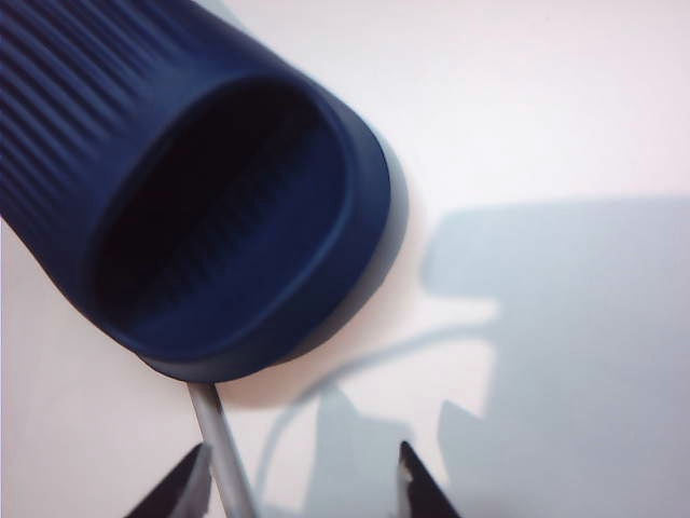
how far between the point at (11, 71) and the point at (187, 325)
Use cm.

About 9.2 centimeters.

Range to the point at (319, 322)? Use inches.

About 5.5 inches.

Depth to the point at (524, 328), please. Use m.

About 0.128 meters.

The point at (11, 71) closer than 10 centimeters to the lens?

No.

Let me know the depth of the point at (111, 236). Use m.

About 0.150 meters.

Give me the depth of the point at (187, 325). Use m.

About 0.153 meters.

